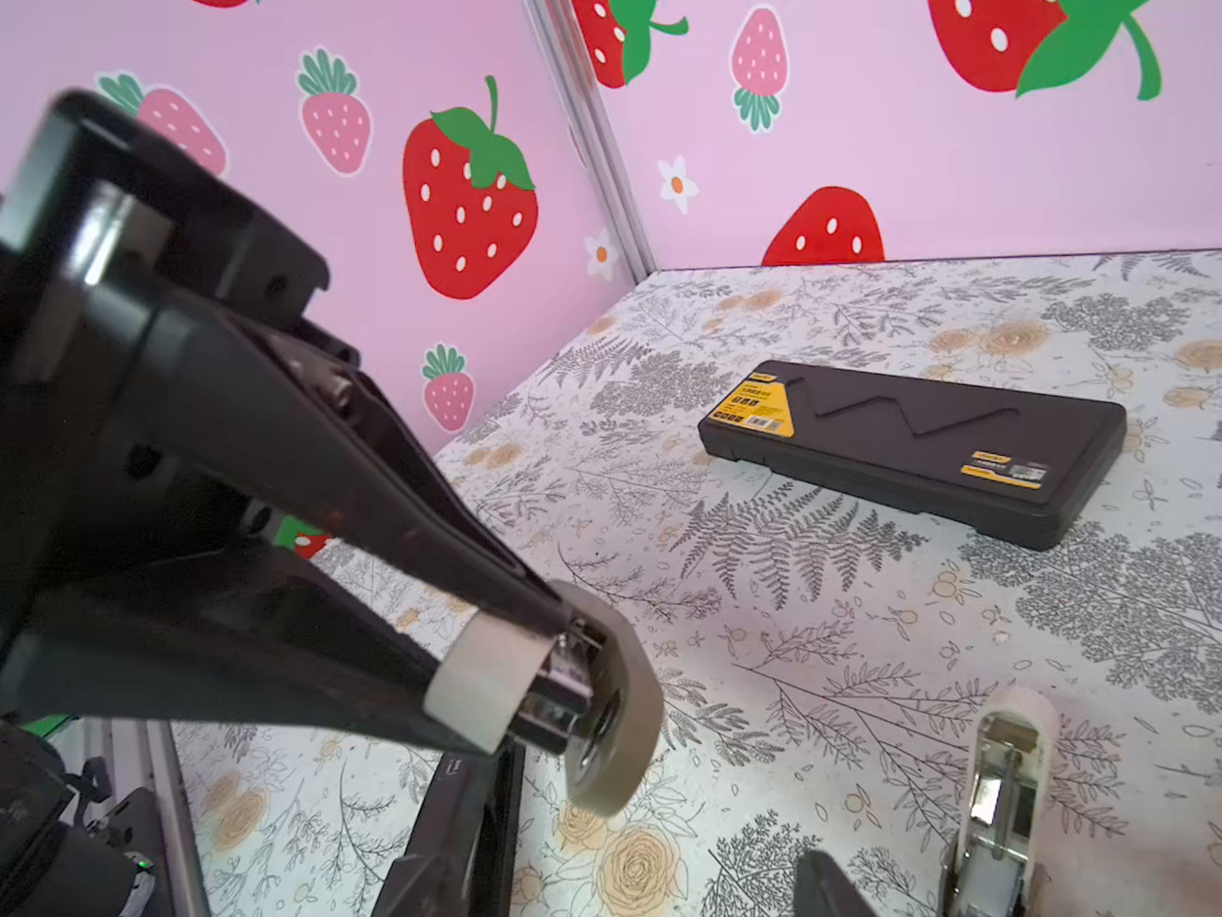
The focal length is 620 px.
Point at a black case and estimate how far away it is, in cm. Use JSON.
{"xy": [991, 458], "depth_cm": 33.3}
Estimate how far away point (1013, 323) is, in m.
0.448
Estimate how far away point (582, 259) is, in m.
0.832
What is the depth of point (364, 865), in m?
0.343
